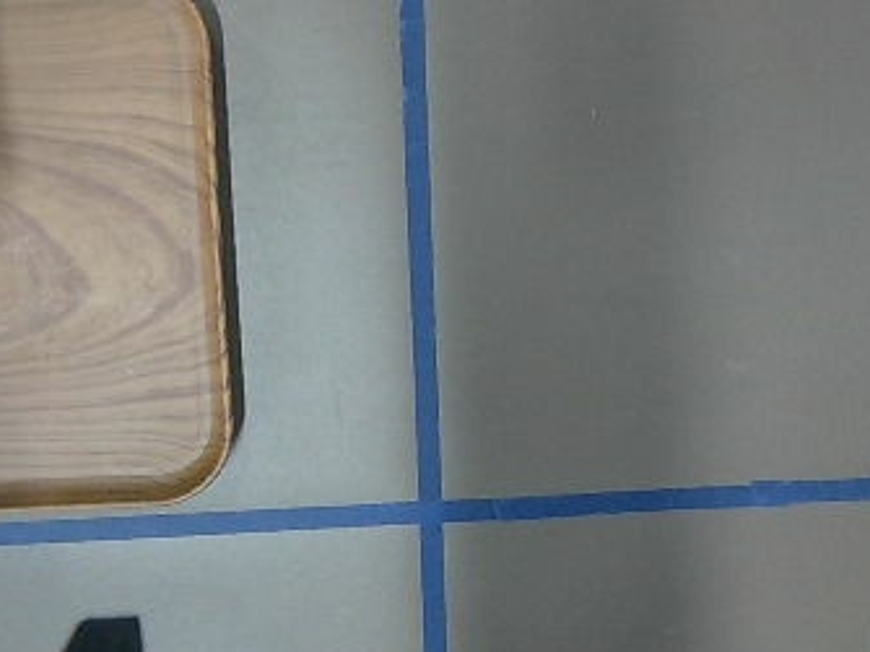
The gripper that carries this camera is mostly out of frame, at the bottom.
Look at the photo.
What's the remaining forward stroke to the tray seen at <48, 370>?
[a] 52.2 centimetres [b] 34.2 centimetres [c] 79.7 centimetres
b
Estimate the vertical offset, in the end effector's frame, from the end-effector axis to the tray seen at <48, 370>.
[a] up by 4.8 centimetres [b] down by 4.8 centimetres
b
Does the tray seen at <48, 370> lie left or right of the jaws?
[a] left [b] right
a
